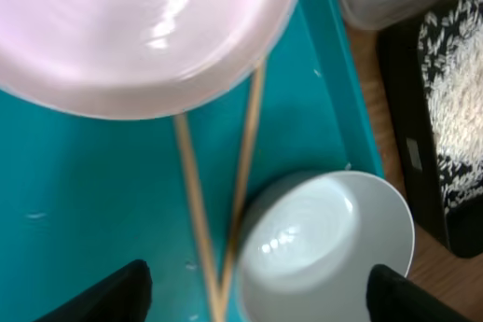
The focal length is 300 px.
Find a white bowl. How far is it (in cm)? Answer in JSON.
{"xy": [324, 247], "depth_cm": 22.6}
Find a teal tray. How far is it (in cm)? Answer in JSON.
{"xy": [72, 215], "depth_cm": 17.1}
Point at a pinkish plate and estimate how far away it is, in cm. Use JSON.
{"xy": [120, 47], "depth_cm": 15.3}
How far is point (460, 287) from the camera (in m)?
0.29
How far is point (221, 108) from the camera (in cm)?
18.0
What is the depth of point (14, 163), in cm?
15.6
